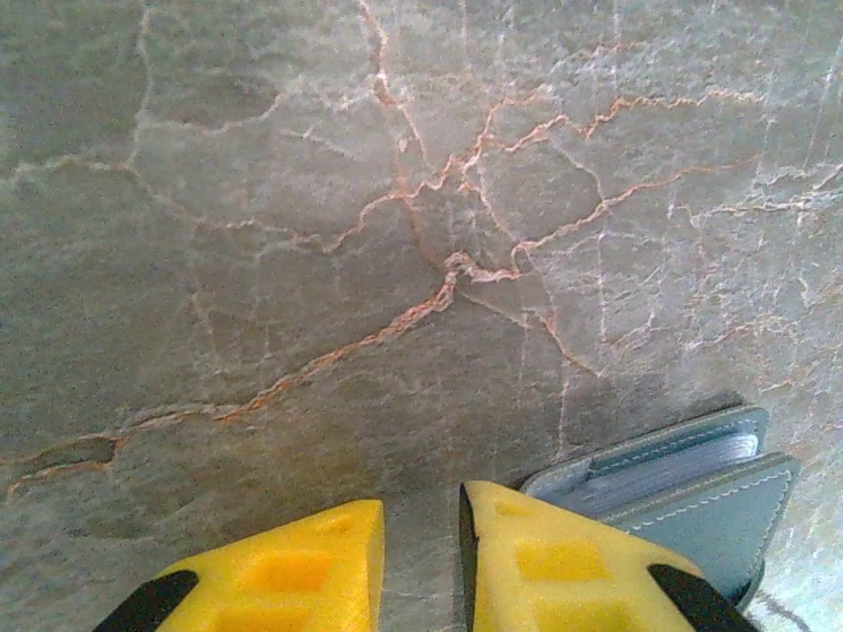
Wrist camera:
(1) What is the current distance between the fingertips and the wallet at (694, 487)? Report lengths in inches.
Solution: approx 2.4in
